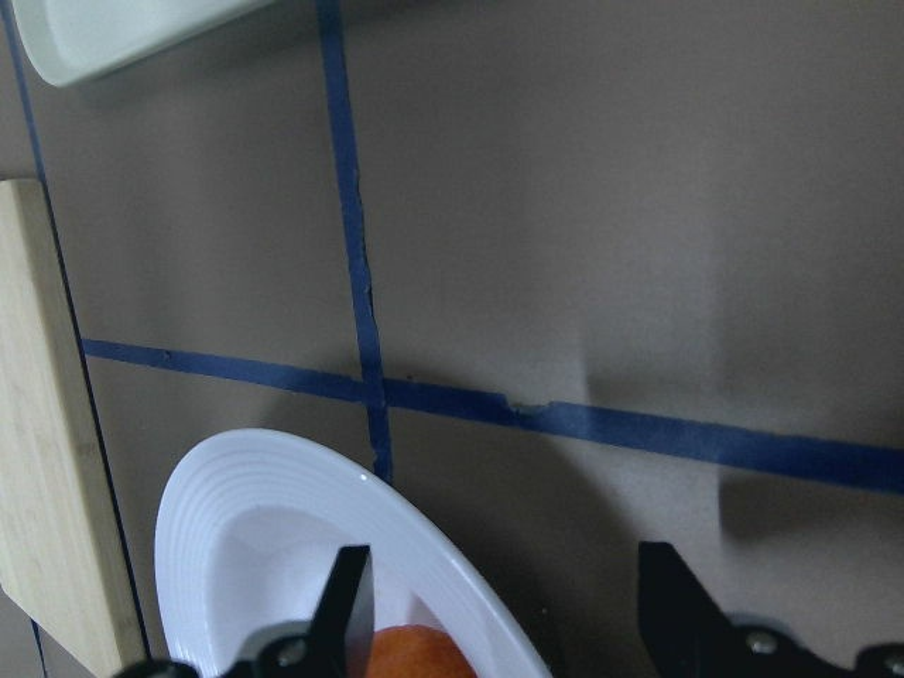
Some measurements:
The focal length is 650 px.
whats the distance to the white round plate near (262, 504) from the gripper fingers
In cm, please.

approximately 10.7 cm

